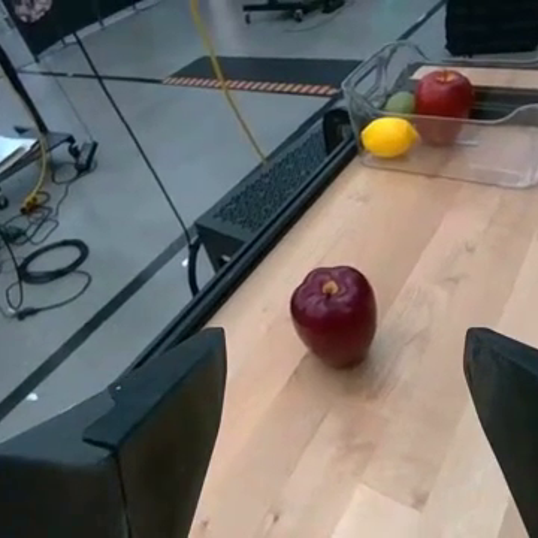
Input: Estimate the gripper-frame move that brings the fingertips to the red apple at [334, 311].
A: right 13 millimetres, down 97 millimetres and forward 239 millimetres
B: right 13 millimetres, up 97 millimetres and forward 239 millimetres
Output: A
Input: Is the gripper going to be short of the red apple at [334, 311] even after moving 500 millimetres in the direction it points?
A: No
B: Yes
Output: A
